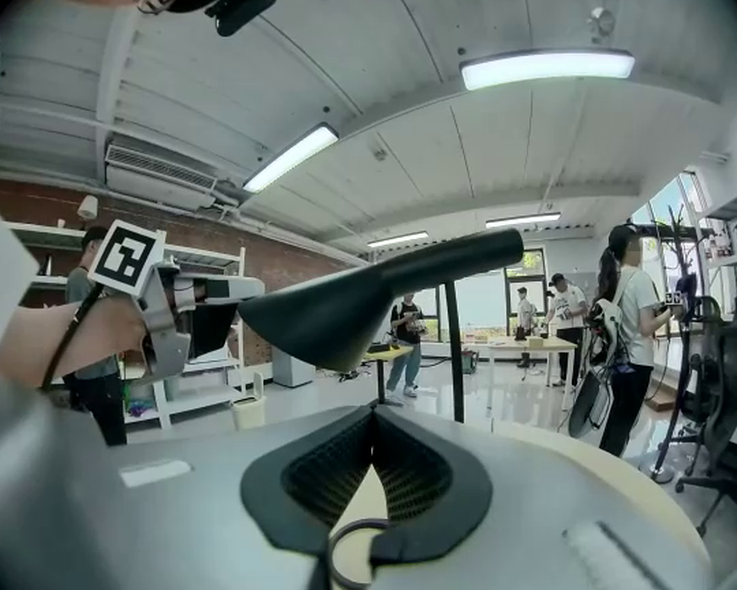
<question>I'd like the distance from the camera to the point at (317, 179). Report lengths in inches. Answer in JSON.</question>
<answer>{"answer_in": 90.2}</answer>
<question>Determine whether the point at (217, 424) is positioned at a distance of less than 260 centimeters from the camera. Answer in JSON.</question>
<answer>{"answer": true}</answer>
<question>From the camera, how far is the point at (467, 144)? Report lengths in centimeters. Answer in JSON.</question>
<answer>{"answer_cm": 166.1}</answer>
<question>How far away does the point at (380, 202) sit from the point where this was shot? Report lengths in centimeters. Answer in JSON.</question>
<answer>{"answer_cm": 290.5}</answer>
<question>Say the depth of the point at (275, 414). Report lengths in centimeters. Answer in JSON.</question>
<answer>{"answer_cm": 187.5}</answer>
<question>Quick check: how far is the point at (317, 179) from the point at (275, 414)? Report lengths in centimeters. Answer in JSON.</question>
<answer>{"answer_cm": 269.2}</answer>
